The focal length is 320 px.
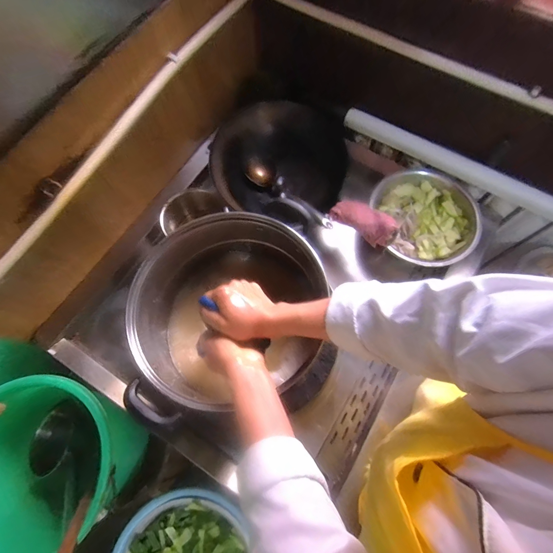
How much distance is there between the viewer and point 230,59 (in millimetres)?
800

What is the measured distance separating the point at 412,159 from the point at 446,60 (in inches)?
9.25

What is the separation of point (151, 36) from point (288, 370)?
67.6 cm

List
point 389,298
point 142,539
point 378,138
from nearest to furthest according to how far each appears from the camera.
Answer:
point 389,298 → point 142,539 → point 378,138

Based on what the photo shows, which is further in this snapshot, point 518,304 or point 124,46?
point 124,46

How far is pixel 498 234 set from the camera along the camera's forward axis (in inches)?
34.04

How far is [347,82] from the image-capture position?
78.1 centimetres

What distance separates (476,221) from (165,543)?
100.5cm

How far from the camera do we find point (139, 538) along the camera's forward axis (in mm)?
670

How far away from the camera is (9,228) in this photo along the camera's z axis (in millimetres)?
538

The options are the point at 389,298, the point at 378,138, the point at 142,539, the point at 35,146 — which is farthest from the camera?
the point at 378,138

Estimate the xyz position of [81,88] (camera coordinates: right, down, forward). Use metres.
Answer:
(-0.333, -0.321, 0.541)

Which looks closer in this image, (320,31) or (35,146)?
(35,146)

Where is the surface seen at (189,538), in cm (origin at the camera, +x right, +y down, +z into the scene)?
(-18.7, 56.2, 67.9)

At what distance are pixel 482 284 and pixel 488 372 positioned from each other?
3.39 inches

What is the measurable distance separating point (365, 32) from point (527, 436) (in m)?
0.787

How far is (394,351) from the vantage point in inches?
14.59

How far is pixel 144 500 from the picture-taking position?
0.886 meters

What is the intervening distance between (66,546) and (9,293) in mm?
453

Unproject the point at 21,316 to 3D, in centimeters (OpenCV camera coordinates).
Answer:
(-53.4, 8.3, 66.3)

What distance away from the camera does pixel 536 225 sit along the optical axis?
80.2 centimetres

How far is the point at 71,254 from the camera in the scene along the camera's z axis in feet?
2.286
